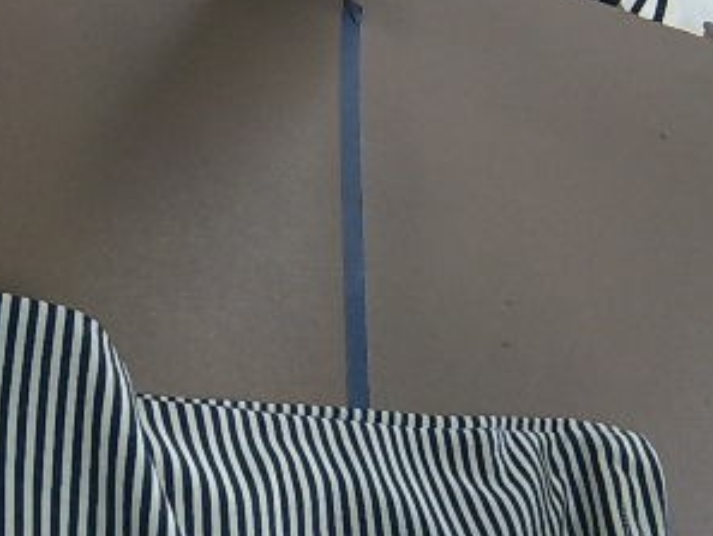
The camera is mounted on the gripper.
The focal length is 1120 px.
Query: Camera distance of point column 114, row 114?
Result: 0.440 m
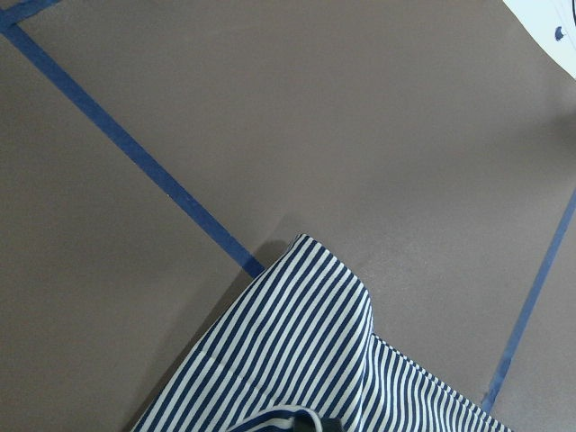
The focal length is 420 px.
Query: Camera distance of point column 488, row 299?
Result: 0.333 m
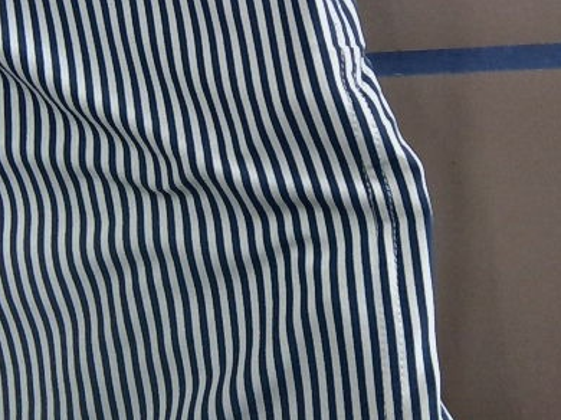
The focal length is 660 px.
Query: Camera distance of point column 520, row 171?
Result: 0.268 m
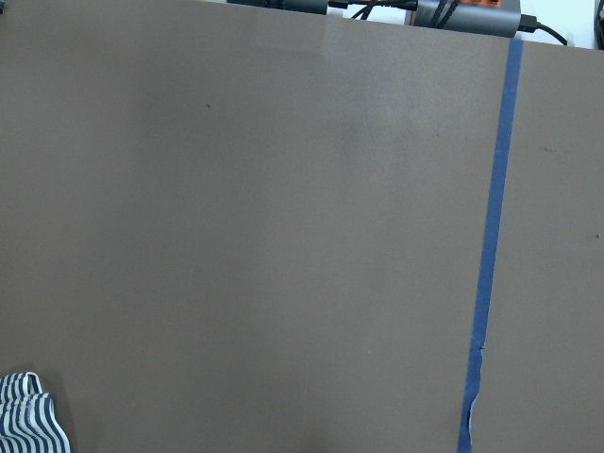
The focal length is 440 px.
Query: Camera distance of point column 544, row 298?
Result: 0.315 m
